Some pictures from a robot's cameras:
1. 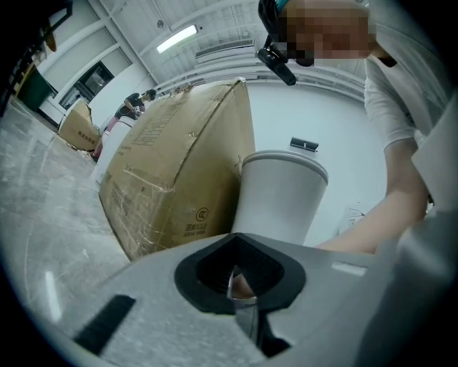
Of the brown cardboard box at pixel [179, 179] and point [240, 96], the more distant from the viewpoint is point [240, 96].
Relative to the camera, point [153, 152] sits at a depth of 9.0 inches.
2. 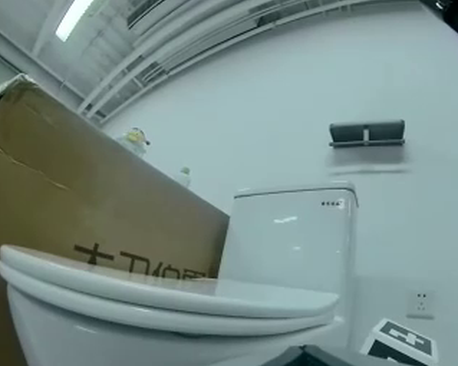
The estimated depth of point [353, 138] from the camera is 31.0 inches.
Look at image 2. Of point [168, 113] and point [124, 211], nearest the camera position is point [124, 211].
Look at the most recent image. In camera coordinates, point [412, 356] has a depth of 3.5 inches.
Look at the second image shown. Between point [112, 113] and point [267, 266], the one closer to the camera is point [267, 266].
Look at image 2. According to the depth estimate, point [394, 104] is 32.0 inches from the camera.
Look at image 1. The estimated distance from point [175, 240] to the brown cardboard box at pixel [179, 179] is 5.8 inches.
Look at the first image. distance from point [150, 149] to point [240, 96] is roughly 13.6 inches
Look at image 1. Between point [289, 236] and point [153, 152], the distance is 17.4 inches.
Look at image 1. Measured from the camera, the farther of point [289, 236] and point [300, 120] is point [300, 120].
